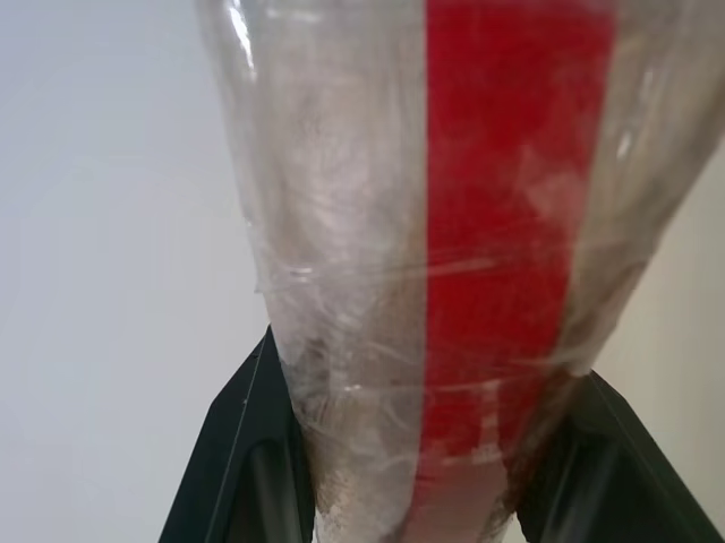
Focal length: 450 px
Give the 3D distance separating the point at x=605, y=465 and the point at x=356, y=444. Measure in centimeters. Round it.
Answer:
Just about 4 cm.
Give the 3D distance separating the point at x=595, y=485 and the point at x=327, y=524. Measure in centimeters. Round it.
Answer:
Just about 4 cm.
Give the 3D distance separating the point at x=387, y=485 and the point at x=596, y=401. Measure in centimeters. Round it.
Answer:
Just about 3 cm.
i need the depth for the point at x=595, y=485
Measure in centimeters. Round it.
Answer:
Depth: 7 cm.
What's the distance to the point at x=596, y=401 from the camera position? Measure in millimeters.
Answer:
Roughly 65 mm from the viewpoint.
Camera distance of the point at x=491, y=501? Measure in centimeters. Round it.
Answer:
I'd estimate 7 cm.
